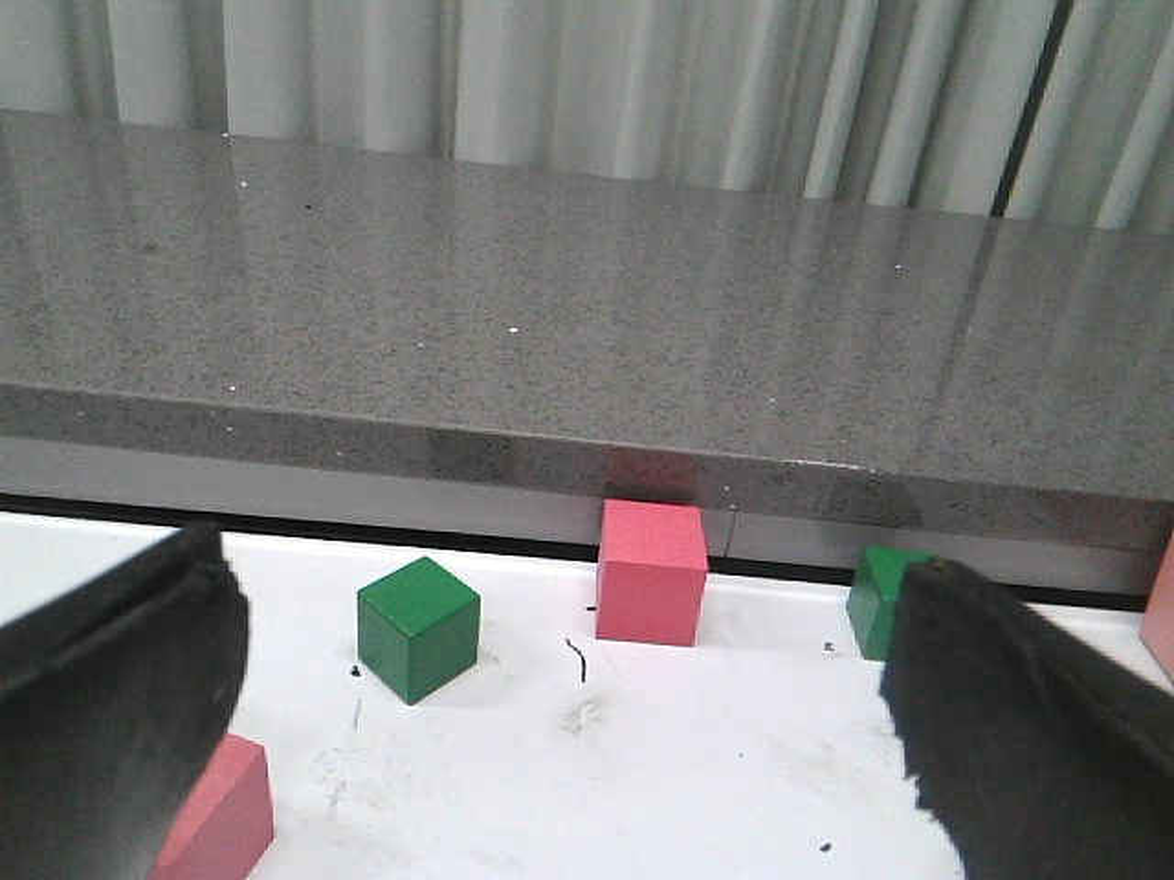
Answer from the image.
1. What distance is the green cube seen at 417,613 from the camera at?
around 46.9 centimetres
2. Is the pink-red cube seen at 653,567 more than 4 centimetres wide, edge to edge? Reply YES or NO.
YES
3. How distant is the pink-red cube seen at 653,567 from the green cube seen at 417,613?
around 13.2 centimetres
4. What's the green cube seen at 417,613's width?
around 7.2 centimetres
5. I want to know how far the pink-red cube seen at 653,567 is from the camera.
around 50.5 centimetres
